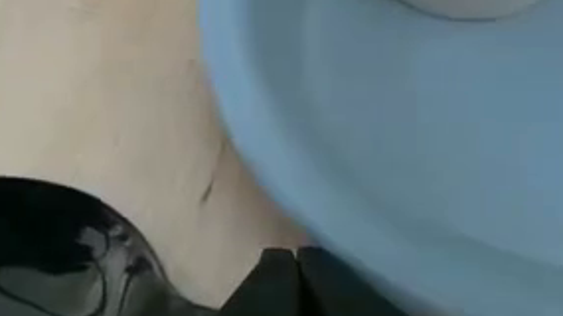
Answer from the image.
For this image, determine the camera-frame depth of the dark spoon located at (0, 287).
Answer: 0.108 m
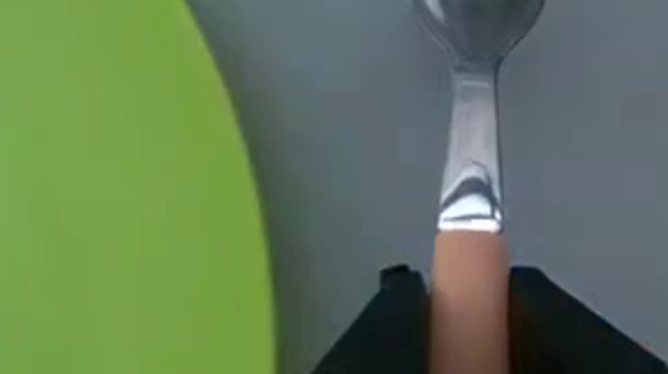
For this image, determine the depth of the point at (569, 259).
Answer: 0.132 m
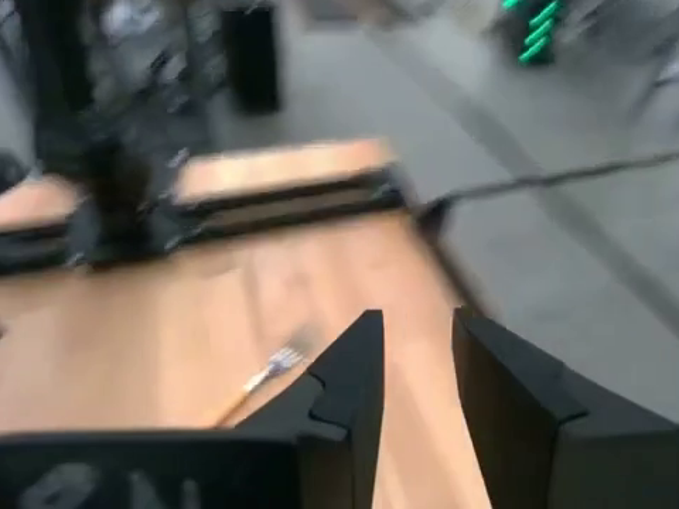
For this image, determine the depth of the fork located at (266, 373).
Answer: 0.474 m
